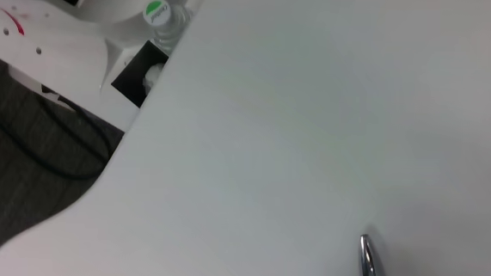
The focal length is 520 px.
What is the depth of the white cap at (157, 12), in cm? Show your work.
Real size ≈ 3.0 cm
Edge pixels: (147, 23), (167, 3)
Apparent size = sqrt((167 - 147)^2 + (23 - 3)^2) = 28 px
Depth = focal length * real size / apparent size = 520 * 3.0 / 28 = 55.7 cm
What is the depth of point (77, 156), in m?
1.09
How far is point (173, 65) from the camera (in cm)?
21.7
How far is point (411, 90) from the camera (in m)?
0.21
